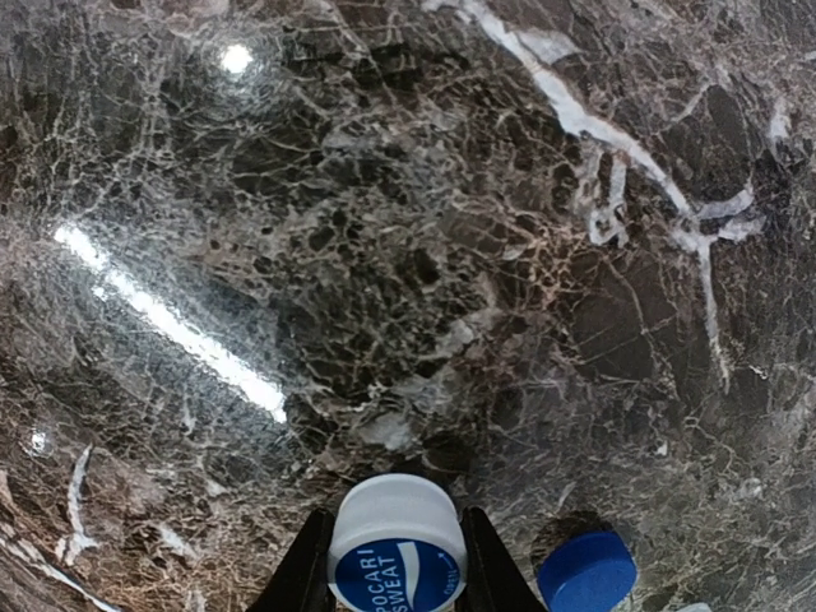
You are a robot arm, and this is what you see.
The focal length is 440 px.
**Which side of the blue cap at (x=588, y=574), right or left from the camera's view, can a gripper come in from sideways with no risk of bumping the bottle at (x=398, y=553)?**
Right

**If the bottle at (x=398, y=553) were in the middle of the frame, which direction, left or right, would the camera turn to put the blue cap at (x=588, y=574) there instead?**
Right

